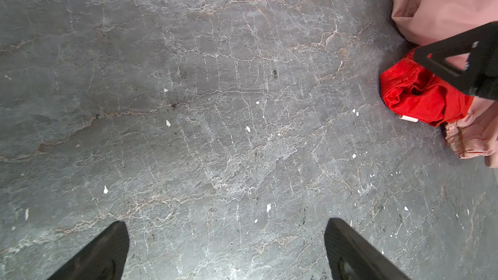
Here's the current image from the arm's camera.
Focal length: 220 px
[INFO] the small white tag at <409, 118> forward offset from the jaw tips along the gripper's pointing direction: 22 centimeters
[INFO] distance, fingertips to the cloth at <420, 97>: 35 centimeters
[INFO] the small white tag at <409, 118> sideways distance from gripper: right: 28 centimeters
